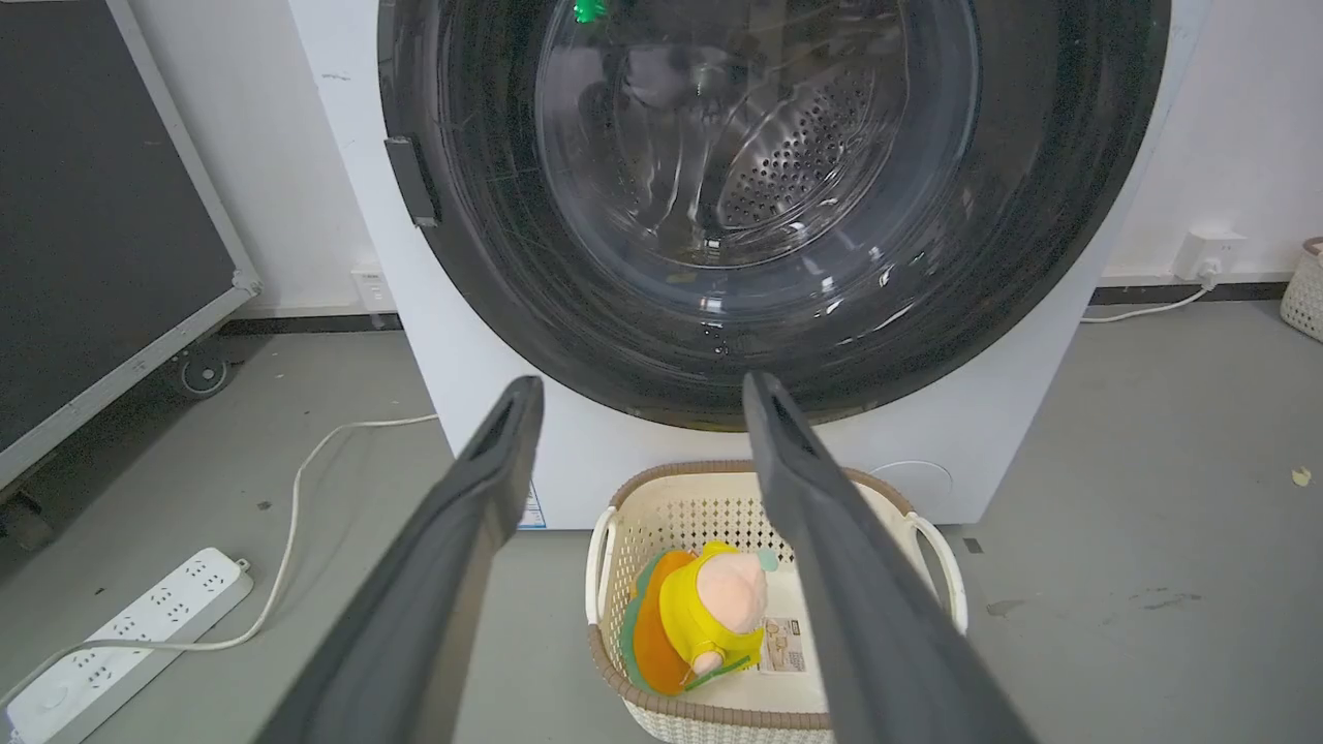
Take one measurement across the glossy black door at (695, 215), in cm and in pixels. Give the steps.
True size: about 48.6 cm
Endpoints: (410, 215), (1114, 215)
Size in the image = 1114 - 410 = 704 px
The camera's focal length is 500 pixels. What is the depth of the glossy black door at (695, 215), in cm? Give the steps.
Distance = focal length * true size / size in the image = 500 * 48.6 / 704 = 34.5 cm
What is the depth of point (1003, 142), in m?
0.327
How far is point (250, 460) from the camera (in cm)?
83.5
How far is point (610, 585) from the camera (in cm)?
46.5
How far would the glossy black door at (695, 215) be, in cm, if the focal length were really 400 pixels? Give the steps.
Distance = focal length * true size / size in the image = 400 * 48.6 / 704 = 27.6 cm
